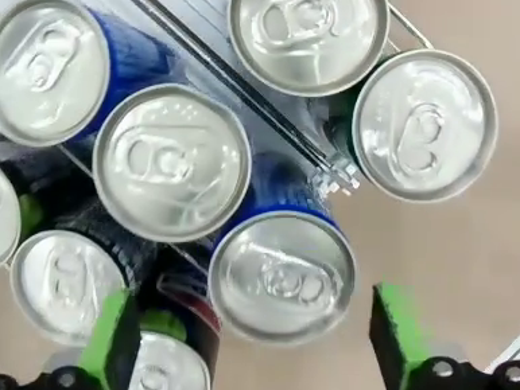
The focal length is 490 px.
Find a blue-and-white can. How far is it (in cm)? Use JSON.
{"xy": [282, 269], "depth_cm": 16.1}
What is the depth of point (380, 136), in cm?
15.4
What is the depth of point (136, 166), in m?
0.156
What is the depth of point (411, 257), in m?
0.310
